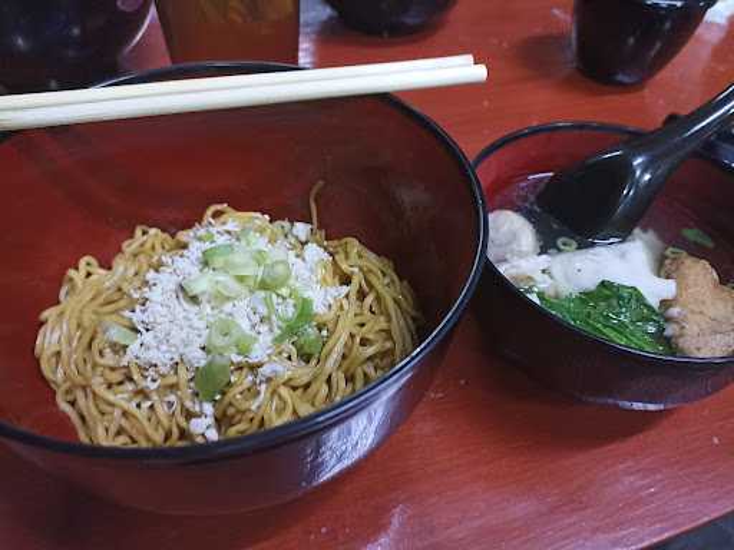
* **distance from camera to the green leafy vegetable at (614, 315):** 357 millimeters
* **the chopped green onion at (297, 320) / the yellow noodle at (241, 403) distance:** 37 millimeters
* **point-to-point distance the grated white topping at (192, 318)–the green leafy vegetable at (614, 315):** 151 millimeters
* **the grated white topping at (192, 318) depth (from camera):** 341 millimeters
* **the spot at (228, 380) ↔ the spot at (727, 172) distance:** 219 millimeters
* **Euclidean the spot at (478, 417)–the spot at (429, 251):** 63 millimeters
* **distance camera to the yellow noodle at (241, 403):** 332 millimeters
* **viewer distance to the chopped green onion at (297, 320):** 349 millimeters
